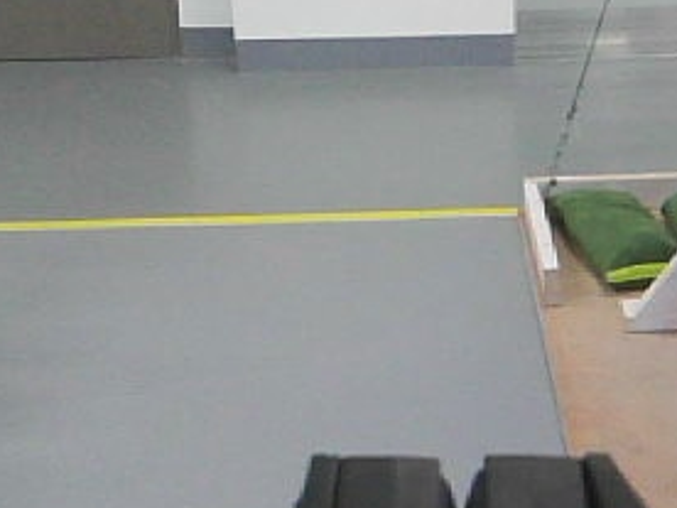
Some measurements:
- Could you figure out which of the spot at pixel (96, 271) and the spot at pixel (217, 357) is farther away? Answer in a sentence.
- The spot at pixel (96, 271) is the more distant one.
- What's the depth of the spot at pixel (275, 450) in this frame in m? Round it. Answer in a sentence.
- The spot at pixel (275, 450) sits about 1.9 m away.
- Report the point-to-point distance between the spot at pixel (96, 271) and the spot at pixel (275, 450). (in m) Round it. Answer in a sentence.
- It comes to 0.9 m.
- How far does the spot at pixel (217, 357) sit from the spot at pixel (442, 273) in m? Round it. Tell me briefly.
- Best guess: 0.5 m.
